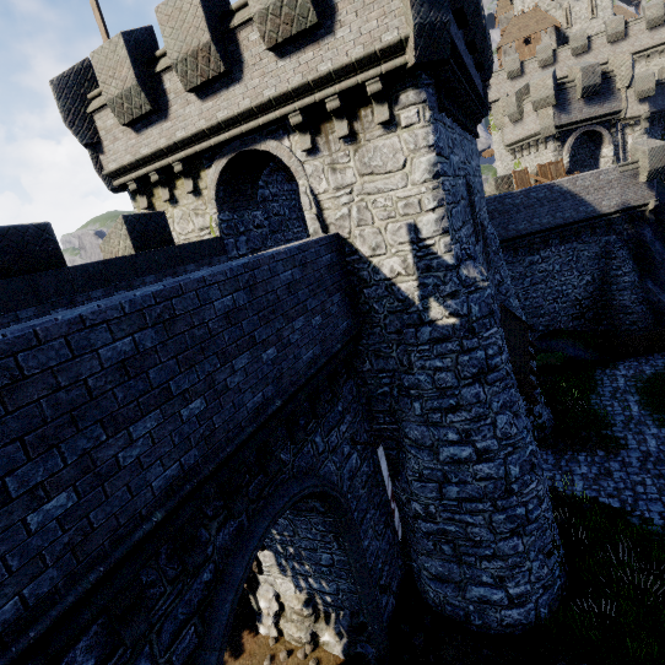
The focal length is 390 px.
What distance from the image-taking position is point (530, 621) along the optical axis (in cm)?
1055

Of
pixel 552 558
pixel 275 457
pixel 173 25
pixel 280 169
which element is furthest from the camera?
pixel 280 169

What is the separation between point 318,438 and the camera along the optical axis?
29.9ft

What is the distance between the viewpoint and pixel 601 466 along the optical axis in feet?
49.8

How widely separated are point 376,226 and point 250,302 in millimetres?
4342

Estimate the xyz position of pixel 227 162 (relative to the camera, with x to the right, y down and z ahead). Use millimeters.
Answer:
(-2883, -4689, 10617)

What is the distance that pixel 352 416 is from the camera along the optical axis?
10.8m

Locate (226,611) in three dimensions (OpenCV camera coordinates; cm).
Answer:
(-157, 411, 599)

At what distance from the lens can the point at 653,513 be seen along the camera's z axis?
12.8 meters

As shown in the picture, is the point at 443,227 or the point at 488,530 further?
the point at 488,530

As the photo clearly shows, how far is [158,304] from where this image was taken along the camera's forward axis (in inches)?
199

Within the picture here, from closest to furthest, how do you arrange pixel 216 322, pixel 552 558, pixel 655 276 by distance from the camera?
pixel 216 322, pixel 552 558, pixel 655 276

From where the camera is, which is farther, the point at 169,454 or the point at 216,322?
the point at 216,322

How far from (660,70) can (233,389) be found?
163 ft

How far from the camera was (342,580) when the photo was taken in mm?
10750

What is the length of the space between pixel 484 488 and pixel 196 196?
11.2 m

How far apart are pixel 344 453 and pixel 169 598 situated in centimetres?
537

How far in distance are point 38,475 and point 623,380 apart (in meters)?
24.2

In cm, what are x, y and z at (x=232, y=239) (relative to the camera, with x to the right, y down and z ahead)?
(-301, -281, 1174)

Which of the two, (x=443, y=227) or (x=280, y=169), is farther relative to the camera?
(x=280, y=169)

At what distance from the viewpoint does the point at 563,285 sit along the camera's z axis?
967 inches

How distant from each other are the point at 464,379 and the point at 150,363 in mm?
7384

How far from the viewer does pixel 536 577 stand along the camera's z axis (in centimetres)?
1058
